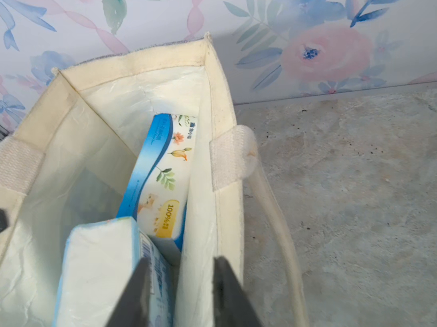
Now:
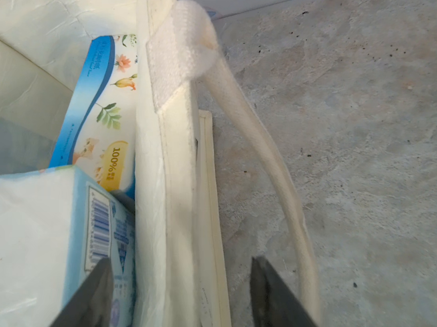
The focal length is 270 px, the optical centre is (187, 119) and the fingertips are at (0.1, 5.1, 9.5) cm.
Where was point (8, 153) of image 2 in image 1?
[83, 195]
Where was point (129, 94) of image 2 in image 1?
[181, 163]
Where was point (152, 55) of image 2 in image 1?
[214, 151]
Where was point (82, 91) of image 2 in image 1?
[146, 155]
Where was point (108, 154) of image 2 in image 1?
[164, 208]
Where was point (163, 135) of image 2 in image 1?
[218, 208]
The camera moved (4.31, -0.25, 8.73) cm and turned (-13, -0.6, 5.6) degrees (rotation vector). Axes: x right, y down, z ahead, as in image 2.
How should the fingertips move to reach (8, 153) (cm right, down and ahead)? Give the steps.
Same point in image 1: (83, 195)
Lens distortion: small
Without the rotation = (83, 195) rotated by (13, 0.6, -5.6) degrees = (95, 141)
Shift in x = 95 − 8 = 87 px
Pixels from centre = 95 − 187 = -92 px
Depth = (focal length × move right − pixels from centre × move ahead) / shift = (270 × 4.31 − (-92) × 8.73) / 87 = (1163.7 − (-803.16)) / 87 = 1966.86 / 87 = 22.6 cm
Right of the camera ≈ -15.0 cm
Down from the camera ≈ 2.6 cm
From the fingertips = (right, down, depth) − fingertips = (-15.0, 2.6, 22.6) − (0.1, 5.1, 9.5) = (-15.1, -2.5, 13.1) cm
If I closed now, would that point be between the fingertips? no
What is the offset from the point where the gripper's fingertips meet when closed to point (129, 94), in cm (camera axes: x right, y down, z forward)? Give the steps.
Same point in image 1: (181, 163)
Lens distortion: small
Without the rotation = (181, 163) rotated by (13, 0.6, -5.6) degrees = (185, 102)
Shift in x = 185 − 129 = 56 px
Pixels from centre = 185 − 187 = -2 px
Depth = (focal length × move right − pixels from centre × move ahead) / shift = (270 × 4.31 − (-2) × 8.73) / 56 = (1163.7 − (-17.46)) / 56 = 1181.16 / 56 = 21.1 cm
Right of the camera ≈ -4.6 cm
Down from the camera ≈ -1.8 cm
From the fingertips = (right, down, depth) − fingertips = (-4.6, -1.8, 21.1) − (0.1, 5.1, 9.5) = (-4.7, -6.9, 11.6) cm
If I closed now, would that point be between the fingertips? no
